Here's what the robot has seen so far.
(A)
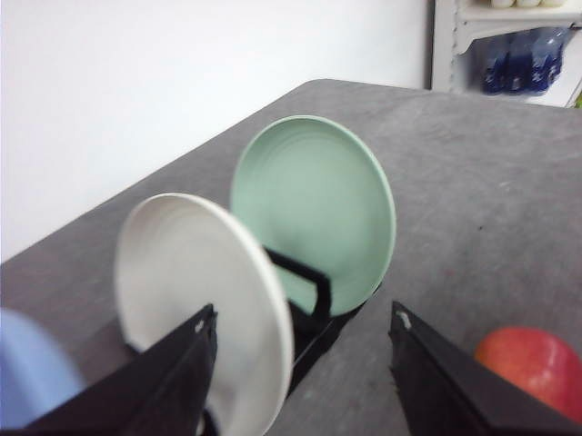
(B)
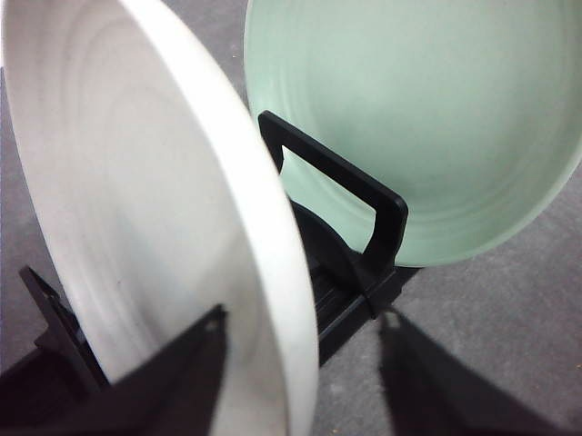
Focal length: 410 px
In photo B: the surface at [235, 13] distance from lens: 47.8 cm
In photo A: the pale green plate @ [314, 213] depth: 44.0 cm
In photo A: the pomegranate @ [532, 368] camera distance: 29.8 cm
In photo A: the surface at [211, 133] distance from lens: 83.4 cm
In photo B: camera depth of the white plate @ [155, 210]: 18.0 cm
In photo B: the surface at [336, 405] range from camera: 22.1 cm
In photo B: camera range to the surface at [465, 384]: 8.3 cm
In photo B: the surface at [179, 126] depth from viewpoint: 14.5 cm
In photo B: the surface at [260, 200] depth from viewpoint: 8.6 cm
